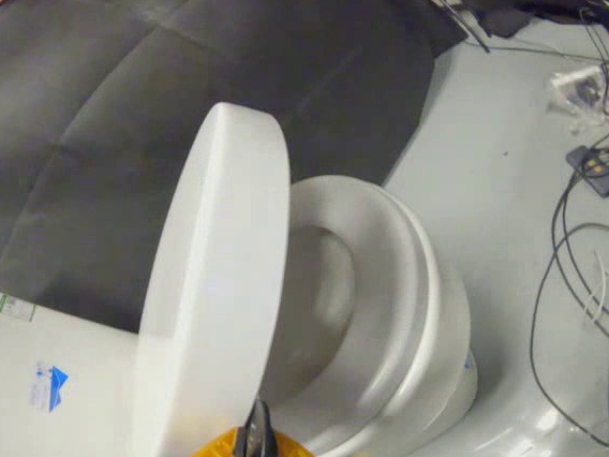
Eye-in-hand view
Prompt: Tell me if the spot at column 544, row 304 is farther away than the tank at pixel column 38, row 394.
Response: yes

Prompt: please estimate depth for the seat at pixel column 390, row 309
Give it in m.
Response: 0.213

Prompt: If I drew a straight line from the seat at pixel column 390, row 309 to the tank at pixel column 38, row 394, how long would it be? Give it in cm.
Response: 44.1

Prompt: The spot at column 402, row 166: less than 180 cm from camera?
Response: yes

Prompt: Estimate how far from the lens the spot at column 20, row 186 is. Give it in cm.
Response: 49.4

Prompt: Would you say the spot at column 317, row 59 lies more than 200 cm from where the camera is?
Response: no

